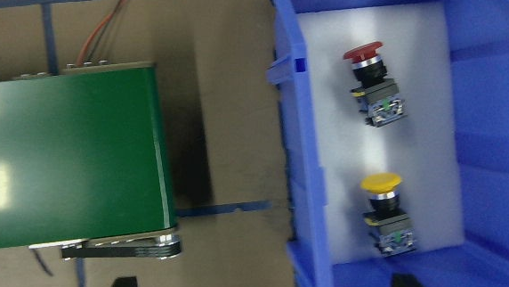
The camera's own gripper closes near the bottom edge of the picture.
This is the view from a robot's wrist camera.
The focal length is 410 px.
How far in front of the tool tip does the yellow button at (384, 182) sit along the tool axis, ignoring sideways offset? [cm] 24.2 cm
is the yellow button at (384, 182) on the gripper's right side yes
